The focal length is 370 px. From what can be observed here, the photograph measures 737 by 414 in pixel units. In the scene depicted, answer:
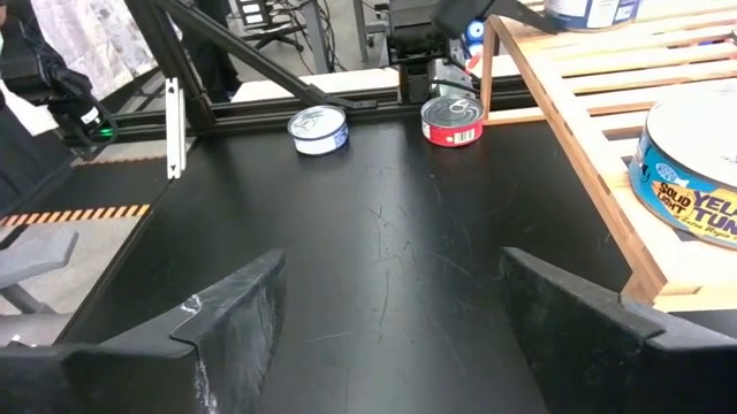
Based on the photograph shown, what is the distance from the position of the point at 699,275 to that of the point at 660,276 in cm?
1.4

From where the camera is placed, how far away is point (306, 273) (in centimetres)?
39.7

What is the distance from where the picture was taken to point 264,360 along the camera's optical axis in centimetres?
8.6

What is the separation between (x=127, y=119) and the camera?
0.69 metres

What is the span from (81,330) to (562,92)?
0.50 m

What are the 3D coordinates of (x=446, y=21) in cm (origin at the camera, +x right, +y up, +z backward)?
(6.6, 15.5, -31.5)

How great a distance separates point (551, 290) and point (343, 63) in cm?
260.1

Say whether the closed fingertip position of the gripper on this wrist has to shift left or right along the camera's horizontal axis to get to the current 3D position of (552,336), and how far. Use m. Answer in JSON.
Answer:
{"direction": "right", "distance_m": 0.030}

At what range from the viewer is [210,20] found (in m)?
0.52

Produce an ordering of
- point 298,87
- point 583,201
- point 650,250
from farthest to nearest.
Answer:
1. point 298,87
2. point 583,201
3. point 650,250

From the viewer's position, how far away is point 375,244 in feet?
1.35

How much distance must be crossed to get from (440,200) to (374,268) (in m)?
0.12

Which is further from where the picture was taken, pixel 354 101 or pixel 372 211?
pixel 354 101

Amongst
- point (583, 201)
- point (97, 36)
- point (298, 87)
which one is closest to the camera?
point (583, 201)

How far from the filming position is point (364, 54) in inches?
100.24

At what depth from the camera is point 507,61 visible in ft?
2.07

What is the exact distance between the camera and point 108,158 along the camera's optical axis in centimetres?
226.3

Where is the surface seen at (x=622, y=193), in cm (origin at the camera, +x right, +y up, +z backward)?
(13.3, 0.6, -19.3)

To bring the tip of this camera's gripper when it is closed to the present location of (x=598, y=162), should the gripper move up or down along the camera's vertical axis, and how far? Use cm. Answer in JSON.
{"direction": "up", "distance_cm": 4.2}

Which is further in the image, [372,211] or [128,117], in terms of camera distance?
[128,117]

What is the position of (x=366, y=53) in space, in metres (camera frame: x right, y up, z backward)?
(-0.004, 1.039, -2.571)

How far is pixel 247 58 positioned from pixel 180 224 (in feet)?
0.84

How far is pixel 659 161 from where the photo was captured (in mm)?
170

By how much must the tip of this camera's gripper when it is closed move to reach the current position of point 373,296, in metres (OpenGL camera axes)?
(-0.004, -0.070, -0.255)

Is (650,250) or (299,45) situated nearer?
(650,250)

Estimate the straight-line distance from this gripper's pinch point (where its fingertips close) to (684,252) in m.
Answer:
0.14
